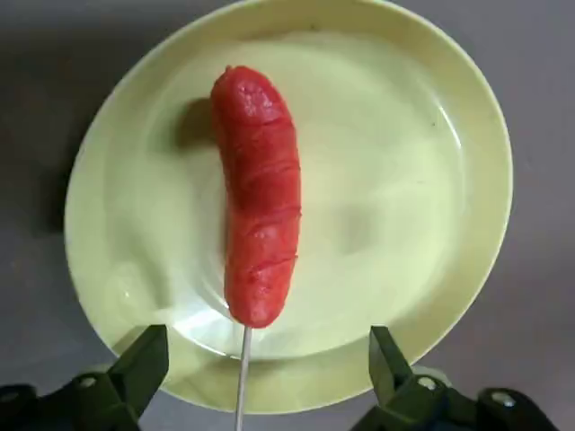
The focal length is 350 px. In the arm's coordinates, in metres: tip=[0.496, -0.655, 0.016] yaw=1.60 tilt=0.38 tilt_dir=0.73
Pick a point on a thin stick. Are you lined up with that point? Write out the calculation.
Thin stick: pixel (244, 377)
Where the gripper would land: (264, 309)
Offset right in the picture ≈ -0.013 m
Offset up in the picture ≈ -0.019 m
Picture right, in the arm's axes = (cos(yaw), sin(yaw)) = (cos(1.60), sin(1.60)) = (-0.029, 1.000)
Picture up, in the arm's axes = (-sin(yaw), cos(yaw)) = (-1.000, -0.029)
Move = offset right * picture right + offset up * picture up = -0.013 * (-0.029, 1.000) + (-0.019) * (-1.000, -0.029) = (0.019, -0.012) m
New position = tip + move = (0.496, -0.655) + (0.019, -0.012) = (0.515, -0.667) m
Length of the move = sqrt(0.019^2 + (-0.012)^2) = 0.022 m
Lined up (within 0.02 m)? 0.022 >= 0.02, so no
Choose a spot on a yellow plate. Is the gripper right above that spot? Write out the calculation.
Yellow plate: pixel (377, 197)
Where the gripper would land: (264, 309)
Offset right in the picture ≈ 0.056 m
Offset up in the picture ≈ 0.053 m
Picture right, in the arm's axes = (cos(yaw), sin(yaw)) = (cos(1.60), sin(1.60)) = (-0.029, 1.000)
Picture up, in the arm's axes = (-sin(yaw), cos(yaw)) = (-1.000, -0.029)
Move = offset right * picture right + offset up * picture up = 0.056 * (-0.029, 1.000) + 0.053 * (-1.000, -0.029) = (-0.055, 0.054) m
New position = tip + move = (0.496, -0.655) + (-0.055, 0.054) = (0.441, -0.601) m
Length of the move = sqrt((-0.055)^2 + 0.054^2) = 0.077 m
Lined up (within 0.02 m)? 0.077 >= 0.02, so no
